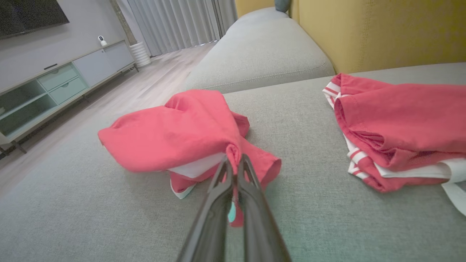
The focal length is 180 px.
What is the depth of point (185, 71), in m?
2.198
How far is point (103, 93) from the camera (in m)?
2.398
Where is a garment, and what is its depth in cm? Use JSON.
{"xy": [174, 135], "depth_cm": 16.3}
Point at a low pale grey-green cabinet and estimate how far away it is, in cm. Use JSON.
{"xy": [55, 87], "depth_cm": 175.6}
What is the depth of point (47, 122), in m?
1.946
